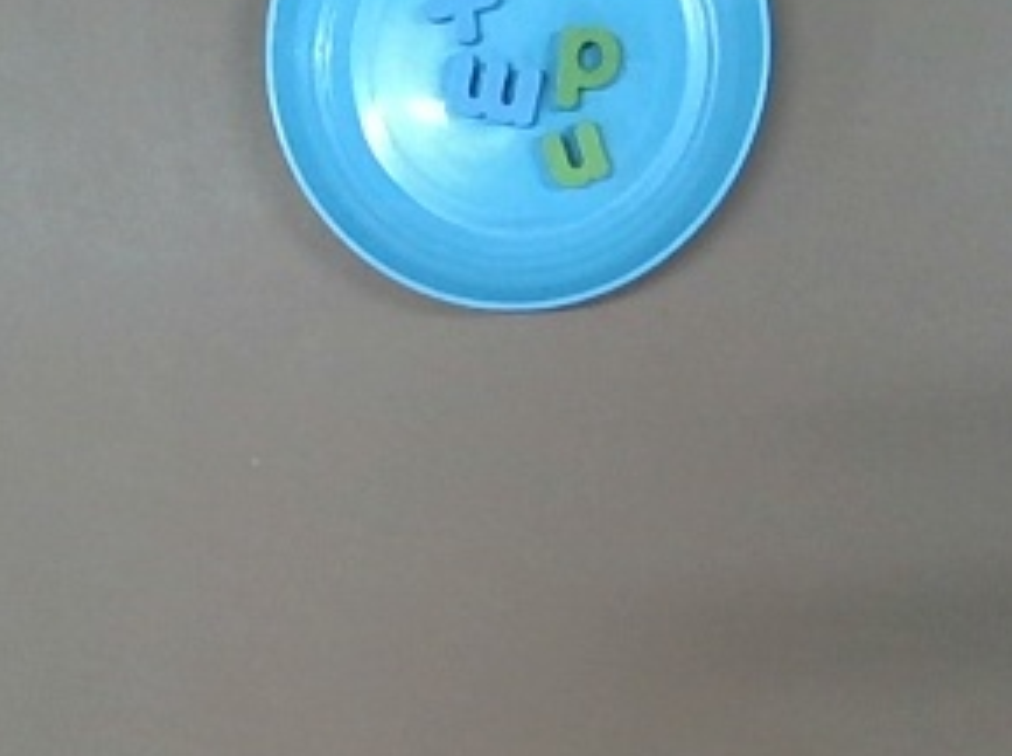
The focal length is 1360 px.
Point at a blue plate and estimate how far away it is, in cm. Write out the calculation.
Location: (520, 22)
Endpoints: (267, 47), (768, 47)
Apparent span = 768 - 267 = 501 px
Real span ≈ 19.8 cm
Depth = focal length * real span / apparent span = 1360 * 19.8 / 501 = 53.7 cm
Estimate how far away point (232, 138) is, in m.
0.57
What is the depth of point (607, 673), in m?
0.60
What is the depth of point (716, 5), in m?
0.53
